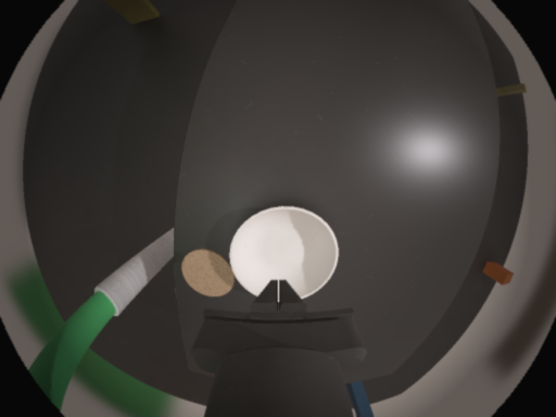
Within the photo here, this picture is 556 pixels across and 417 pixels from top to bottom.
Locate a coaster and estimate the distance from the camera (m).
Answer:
(207, 273), 0.263 m

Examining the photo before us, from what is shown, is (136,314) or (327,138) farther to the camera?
(136,314)

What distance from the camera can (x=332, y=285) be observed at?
27.8cm

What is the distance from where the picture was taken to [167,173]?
1011 millimetres

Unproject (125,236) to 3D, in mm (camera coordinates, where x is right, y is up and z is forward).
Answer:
(-1205, -219, 1104)

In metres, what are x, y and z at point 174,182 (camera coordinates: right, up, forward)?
(-0.649, 0.160, 1.027)

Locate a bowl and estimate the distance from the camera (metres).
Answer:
(283, 251), 0.256 metres

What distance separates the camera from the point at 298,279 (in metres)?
0.259

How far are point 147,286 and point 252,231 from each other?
1589 mm

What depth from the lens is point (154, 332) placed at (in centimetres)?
136.6

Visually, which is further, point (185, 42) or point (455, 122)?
point (185, 42)

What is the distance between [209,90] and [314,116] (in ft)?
0.486

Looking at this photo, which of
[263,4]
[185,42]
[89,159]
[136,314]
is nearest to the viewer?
[263,4]

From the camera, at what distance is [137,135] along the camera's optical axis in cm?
93.9

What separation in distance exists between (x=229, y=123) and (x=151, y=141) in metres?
1.111

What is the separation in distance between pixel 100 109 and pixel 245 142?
1.714 m

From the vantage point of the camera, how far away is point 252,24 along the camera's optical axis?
0.588 ft

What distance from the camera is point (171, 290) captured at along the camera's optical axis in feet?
3.988

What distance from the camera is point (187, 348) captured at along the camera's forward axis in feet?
1.052
